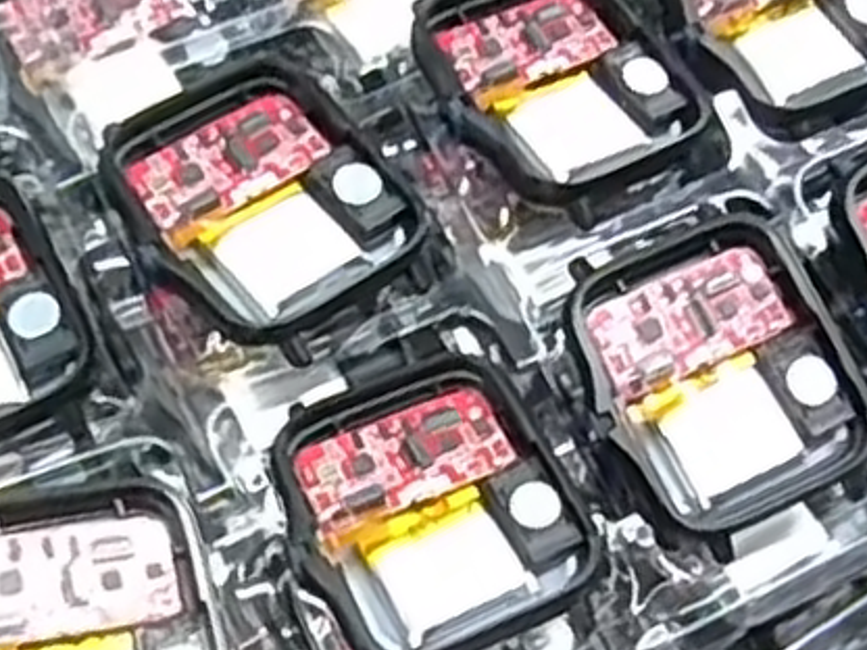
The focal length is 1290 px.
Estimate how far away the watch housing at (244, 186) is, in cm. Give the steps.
Opposite edges: (172, 97), (330, 326)
Physical size ≈ 4.2 cm
Apparent size = sqrt((330 - 172)^2 + (326 - 97)^2) = 278 px
Depth = focal length * physical size / apparent size = 1290 * 4.2 / 278 = 19.5 cm
